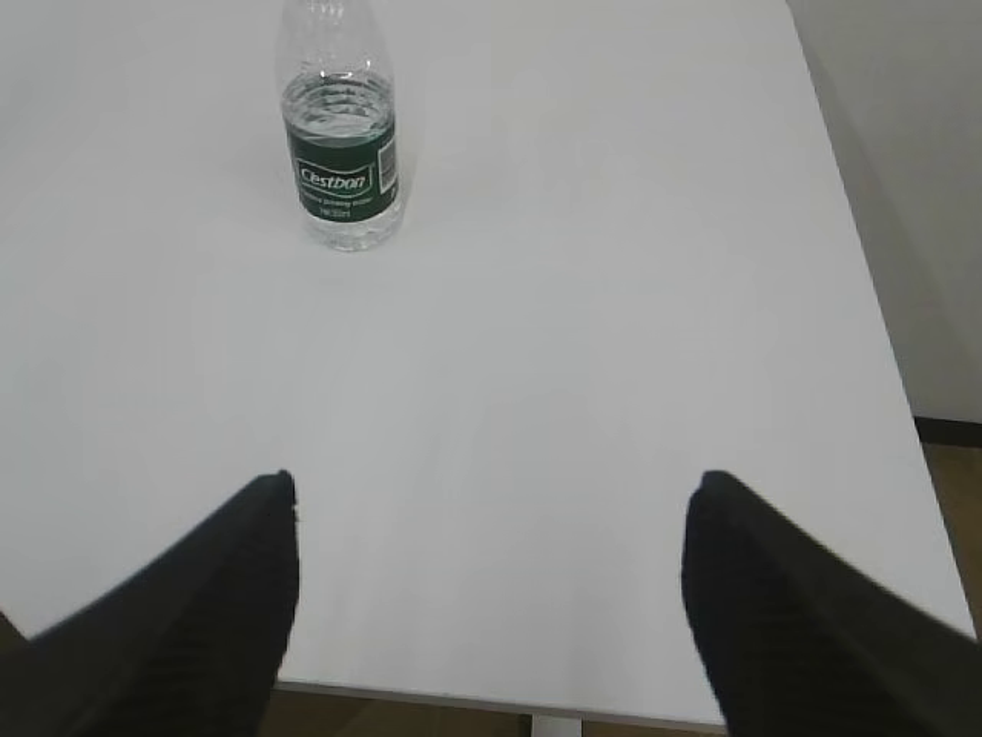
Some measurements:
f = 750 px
Viewed through the wrist-mounted camera, the bottle is displaced vertically from the gripper's boresight by 1.1 centimetres up.
To be in line with the bottle, the fingertips should slide 6.9 centimetres left.
To be level with the bottle, the gripper must still advance 29.9 centimetres.
